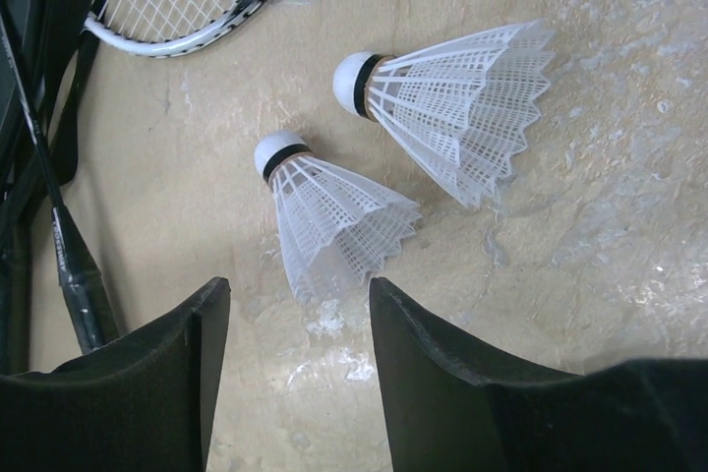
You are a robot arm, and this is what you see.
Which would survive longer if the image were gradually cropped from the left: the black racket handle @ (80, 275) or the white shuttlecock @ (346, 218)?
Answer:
the white shuttlecock
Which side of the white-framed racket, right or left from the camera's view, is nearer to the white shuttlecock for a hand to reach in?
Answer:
right
